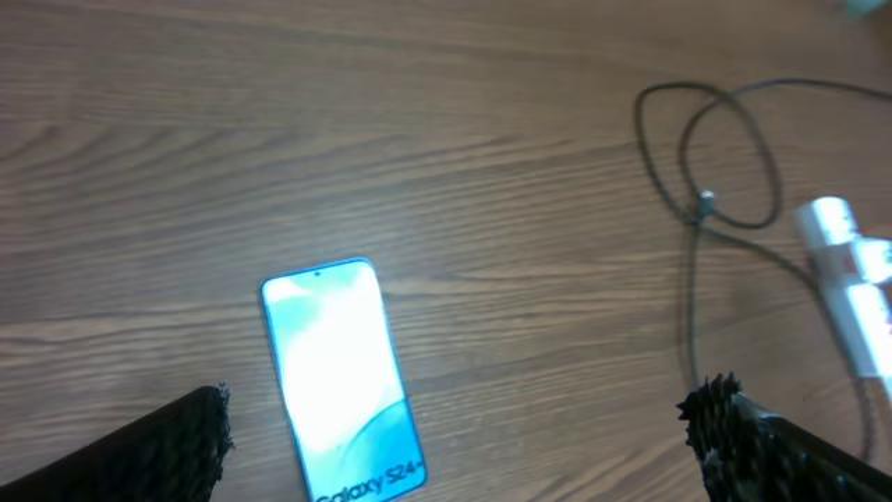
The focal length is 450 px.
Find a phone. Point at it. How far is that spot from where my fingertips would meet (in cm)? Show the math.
Where the fingertips would meet: pixel (442, 412), depth ~ 9.5 cm
Phone: pixel (349, 410), depth ~ 29.5 cm
Forward = object depth - fingertip depth = 29.5 - 9.5 = 20.0 cm
Right of the fingertips ~ -6.3 cm
Down from the fingertips ~ 7.0 cm
Straight-line distance = sqrt(forward**2 + right**2 + down**2) = sqrt(20.0**2 + (-6.3)**2 + 7.0**2) = 22.1 cm
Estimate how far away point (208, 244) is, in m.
0.295
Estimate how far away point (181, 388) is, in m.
0.269
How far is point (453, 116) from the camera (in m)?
0.396
